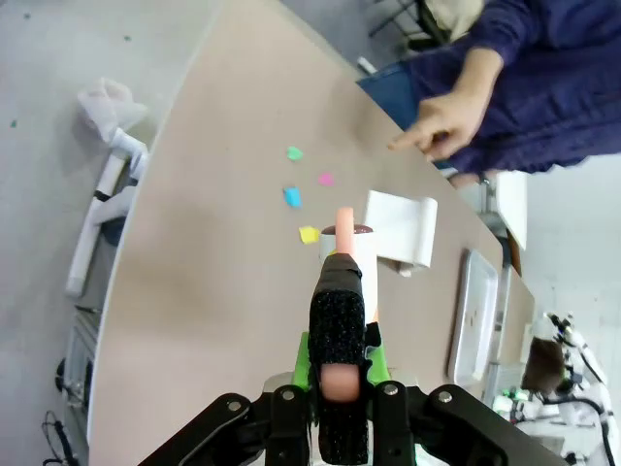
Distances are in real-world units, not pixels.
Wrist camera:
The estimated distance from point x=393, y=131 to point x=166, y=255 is 472 mm.
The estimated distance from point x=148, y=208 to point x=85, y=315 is 774 mm.
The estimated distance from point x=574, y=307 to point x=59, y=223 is 4131 mm.
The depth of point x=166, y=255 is 322 mm.
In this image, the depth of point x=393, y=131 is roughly 623 mm.
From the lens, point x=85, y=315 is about 852 mm away.
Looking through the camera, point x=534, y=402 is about 1699 mm away.
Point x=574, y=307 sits 2898 mm from the camera.
